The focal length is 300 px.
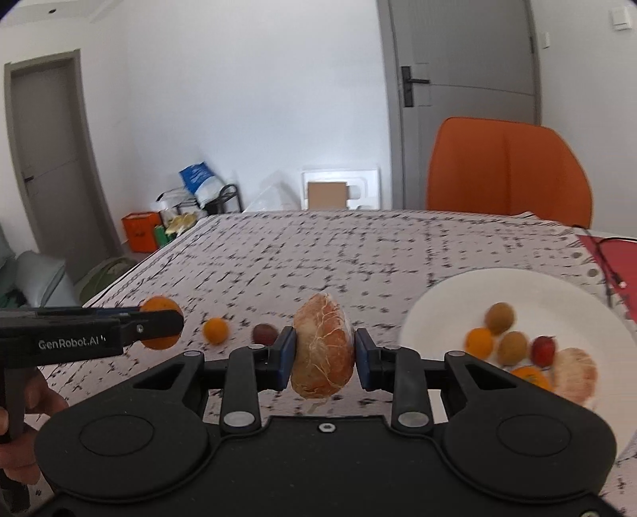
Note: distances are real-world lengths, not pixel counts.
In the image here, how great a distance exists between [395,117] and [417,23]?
586 millimetres

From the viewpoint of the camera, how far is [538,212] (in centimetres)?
62.4

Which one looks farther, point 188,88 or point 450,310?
point 188,88

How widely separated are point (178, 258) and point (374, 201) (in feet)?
4.715

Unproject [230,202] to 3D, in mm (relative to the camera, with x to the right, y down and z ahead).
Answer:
(-660, -416, 1932)

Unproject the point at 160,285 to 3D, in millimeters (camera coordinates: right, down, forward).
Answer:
(-228, 31, 362)

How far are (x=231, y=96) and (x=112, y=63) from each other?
4.422 feet

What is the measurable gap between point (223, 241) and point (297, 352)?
0.380m

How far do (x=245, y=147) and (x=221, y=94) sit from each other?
1.358ft

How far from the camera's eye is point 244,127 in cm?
171.6

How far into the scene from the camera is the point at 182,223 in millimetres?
1968

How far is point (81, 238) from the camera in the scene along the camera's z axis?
196.5cm

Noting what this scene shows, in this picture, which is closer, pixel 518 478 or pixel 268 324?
pixel 518 478

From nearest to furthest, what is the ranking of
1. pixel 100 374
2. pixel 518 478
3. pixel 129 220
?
1. pixel 518 478
2. pixel 100 374
3. pixel 129 220

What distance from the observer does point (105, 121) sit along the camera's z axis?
1.880 m

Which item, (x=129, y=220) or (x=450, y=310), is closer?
(x=450, y=310)

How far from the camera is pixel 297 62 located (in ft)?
4.698

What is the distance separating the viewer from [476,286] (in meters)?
0.242

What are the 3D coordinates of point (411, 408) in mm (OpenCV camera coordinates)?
(20, 34, 61)

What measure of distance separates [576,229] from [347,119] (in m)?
1.440

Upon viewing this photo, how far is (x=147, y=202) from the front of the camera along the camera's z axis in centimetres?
219.5

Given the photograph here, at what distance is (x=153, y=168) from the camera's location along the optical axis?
2013 mm

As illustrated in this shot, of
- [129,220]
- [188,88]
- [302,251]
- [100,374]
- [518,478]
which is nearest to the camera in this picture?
[518,478]
